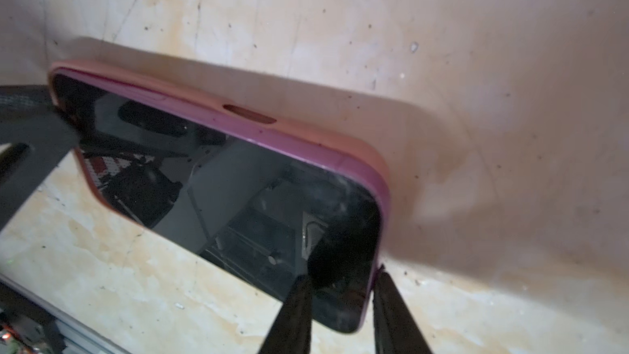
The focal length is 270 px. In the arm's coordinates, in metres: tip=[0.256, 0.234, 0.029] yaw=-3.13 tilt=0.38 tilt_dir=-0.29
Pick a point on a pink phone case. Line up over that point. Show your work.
Pink phone case: pixel (332, 151)
Spot straight below the gripper: (342, 289)
Gap right in the picture ~ -0.004 m
Gap up in the picture ~ 0.049 m
Picture right, in the arm's axes = (cos(yaw), sin(yaw)) = (cos(-3.13), sin(-3.13)) = (-1.000, -0.012)
Picture up, in the arm's axes = (-sin(yaw), cos(yaw)) = (0.012, -1.000)
Move = gap right * picture right + gap up * picture up = -0.004 * (-1.000, -0.012) + 0.049 * (0.012, -1.000) = (0.005, -0.049) m
Target = tip + move = (0.256, 0.234) + (0.005, -0.049) = (0.261, 0.185) m
Distance to move = sqrt(0.005**2 + (-0.049)**2) = 0.049 m
Already lined up (within 0.02 m)? 0.049 >= 0.02, so no
